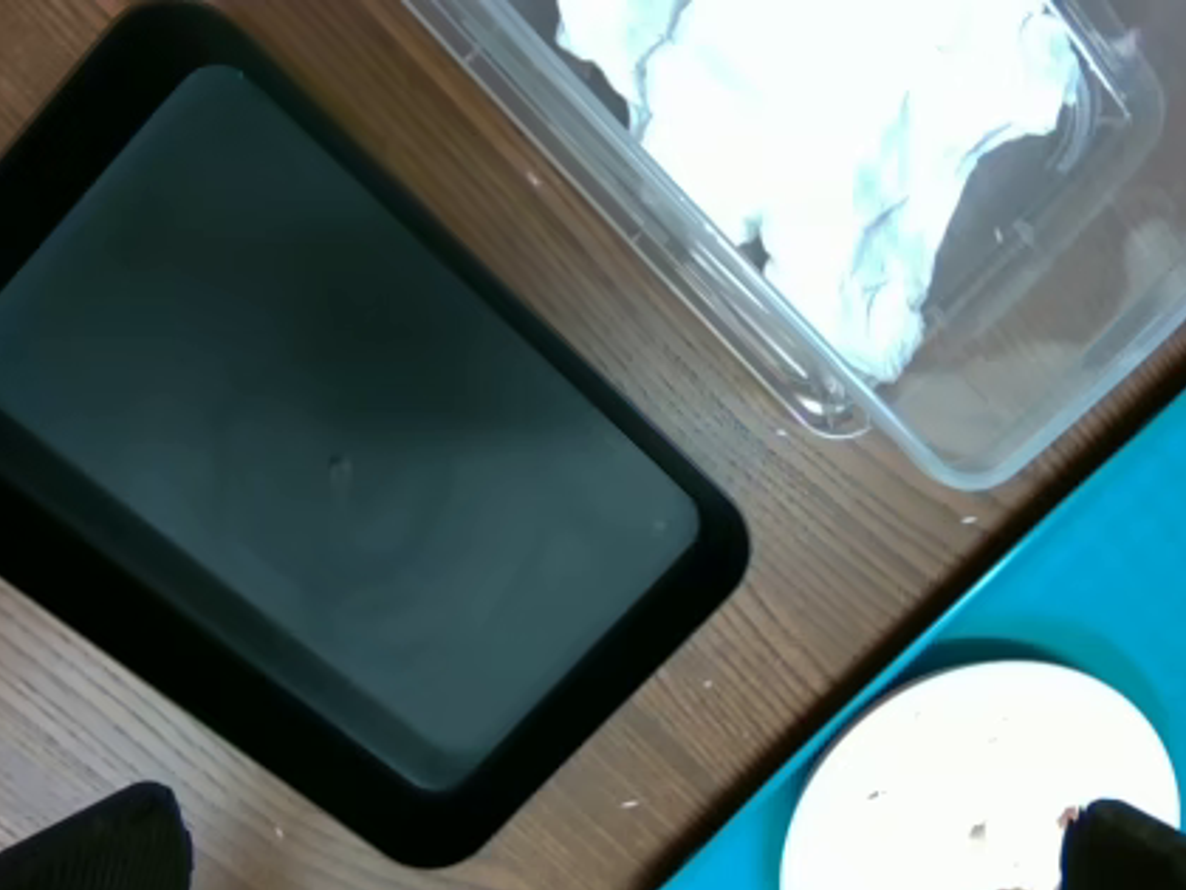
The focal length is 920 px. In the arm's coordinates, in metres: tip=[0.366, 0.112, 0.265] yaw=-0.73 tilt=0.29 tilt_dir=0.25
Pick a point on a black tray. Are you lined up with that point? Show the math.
Black tray: pixel (314, 484)
Spot straight below the gripper: (515, 453)
Error right in the picture ≈ -0.075 m
Error up in the picture ≈ -0.011 m
Picture right, in the arm's axes = (cos(yaw), sin(yaw)) = (cos(-0.73), sin(-0.73)) = (0.745, -0.667)
Picture up, in the arm's axes = (-sin(yaw), cos(yaw)) = (0.667, 0.745)
Move = error right × picture right + error up × picture up = -0.075 × (0.745, -0.667) + (-0.011) × (0.667, 0.745) = (-0.063, 0.042) m
Goal = tip + move = (0.366, 0.112) + (-0.063, 0.042) = (0.303, 0.154) m
Distance to move = √((-0.063)² + 0.042²) = 0.076 m
Lined up (within 0.02 m)? 0.076 ≥ 0.02, so no
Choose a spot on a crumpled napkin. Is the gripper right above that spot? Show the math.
Crumpled napkin: pixel (857, 142)
Spot straight below the gripper: (515, 453)
Error right in the picture ≈ 0.125 m
Error up in the picture ≈ 0.116 m
Picture right, in the arm's axes = (cos(yaw), sin(yaw)) = (cos(-0.73), sin(-0.73)) = (0.745, -0.667)
Picture up, in the arm's axes = (-sin(yaw), cos(yaw)) = (0.667, 0.745)
Move = error right × picture right + error up × picture up = 0.125 × (0.745, -0.667) + 0.116 × (0.667, 0.745) = (0.170, 0.003) m
Goal = tip + move = (0.366, 0.112) + (0.170, 0.003) = (0.536, 0.115) m
Distance to move = √(0.170² + 0.003²) = 0.170 m
Lined up (within 0.02 m)? 0.170 ≥ 0.02, so no
